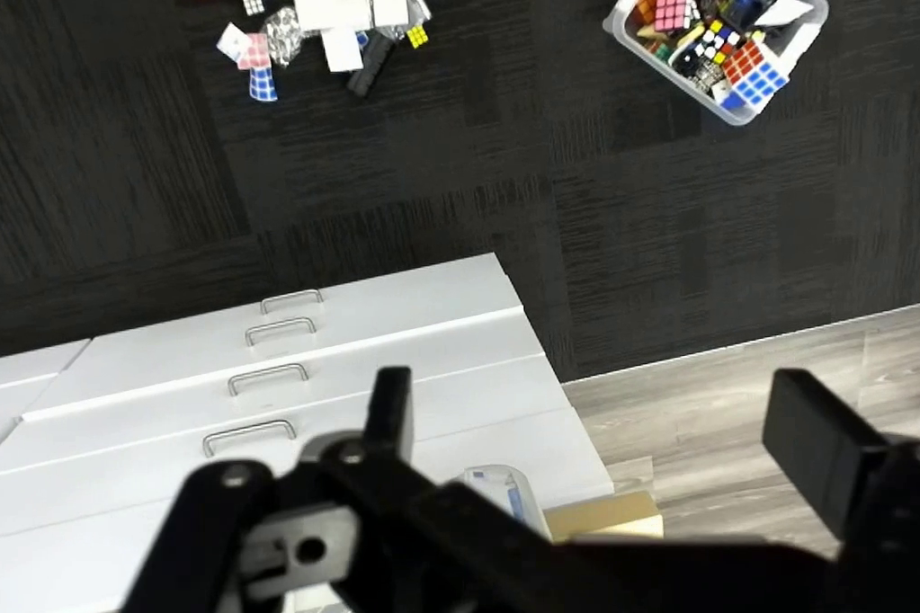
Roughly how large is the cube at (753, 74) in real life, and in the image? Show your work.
True size ≈ 11.0 cm
Edges: (734, 53), (772, 94)
Apparent size = sqrt((772 - 734)^2 + (94 - 53)^2) = 56 px
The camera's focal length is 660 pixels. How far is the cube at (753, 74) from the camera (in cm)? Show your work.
Depth = focal length * true size / apparent size = 660 * 11.0 / 56 = 129.6 cm
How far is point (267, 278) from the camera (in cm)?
138.6
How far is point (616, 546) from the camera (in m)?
0.097
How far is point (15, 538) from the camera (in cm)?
74.1
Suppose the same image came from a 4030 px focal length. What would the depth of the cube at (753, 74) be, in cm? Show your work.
Depth = focal length * true size / apparent size = 4030 * 11.0 / 56 = 791.6 cm
